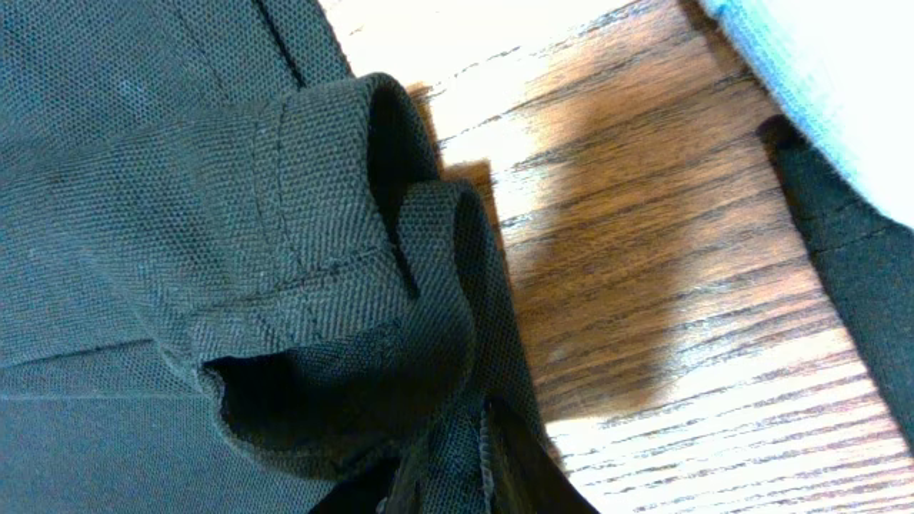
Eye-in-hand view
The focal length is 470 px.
sensor-to-black fabric @ [859, 243] distance	7 centimeters.
sideways and up-down fingertip shift to the black fabric @ [859, 243]	6 centimeters right / 4 centimeters up.
